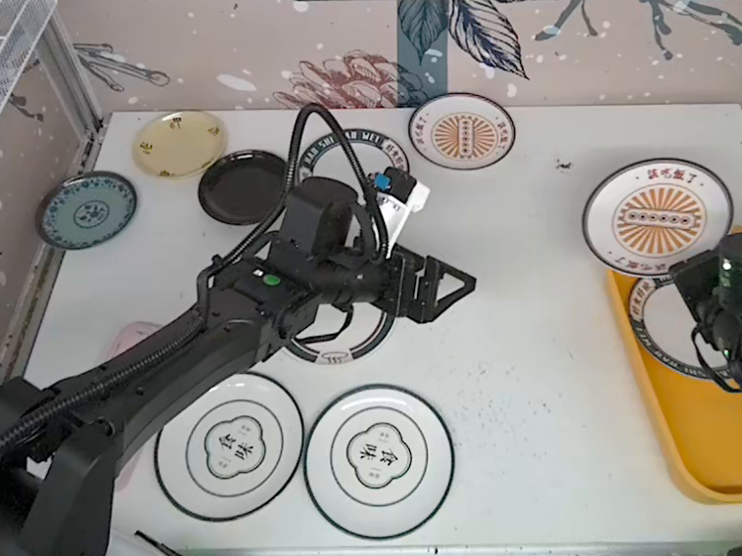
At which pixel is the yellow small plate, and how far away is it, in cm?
(169, 143), 118.6 cm
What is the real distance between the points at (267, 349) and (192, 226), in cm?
52.3
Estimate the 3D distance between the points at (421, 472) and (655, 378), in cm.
30.0
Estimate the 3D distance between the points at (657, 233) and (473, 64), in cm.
45.8
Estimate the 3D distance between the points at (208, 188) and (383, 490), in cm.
52.3
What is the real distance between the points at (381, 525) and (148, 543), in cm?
25.6
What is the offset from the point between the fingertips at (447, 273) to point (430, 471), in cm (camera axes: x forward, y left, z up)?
3.6, 1.8, -24.0
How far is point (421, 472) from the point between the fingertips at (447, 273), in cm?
24.3
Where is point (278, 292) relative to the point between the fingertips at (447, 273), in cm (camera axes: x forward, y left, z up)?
-18.2, 16.3, 0.9
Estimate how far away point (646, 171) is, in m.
0.93
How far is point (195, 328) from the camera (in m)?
0.54
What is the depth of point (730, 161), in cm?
117.4
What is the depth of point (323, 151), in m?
1.17
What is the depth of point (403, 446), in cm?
86.3
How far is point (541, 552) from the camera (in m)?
0.81
